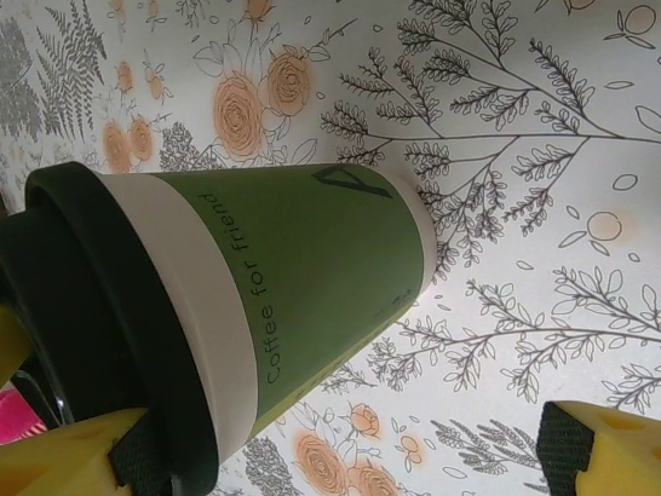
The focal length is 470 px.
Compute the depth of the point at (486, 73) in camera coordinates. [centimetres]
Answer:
14.7
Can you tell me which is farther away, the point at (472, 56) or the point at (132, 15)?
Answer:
point at (132, 15)
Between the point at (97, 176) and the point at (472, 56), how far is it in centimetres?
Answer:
11.5
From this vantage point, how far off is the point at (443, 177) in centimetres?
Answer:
16.7
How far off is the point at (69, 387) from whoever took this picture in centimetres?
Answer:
8.6
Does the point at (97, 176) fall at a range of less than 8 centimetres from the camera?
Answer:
No
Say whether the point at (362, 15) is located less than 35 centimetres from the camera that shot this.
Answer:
Yes
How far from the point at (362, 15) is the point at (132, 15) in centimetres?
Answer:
17.5
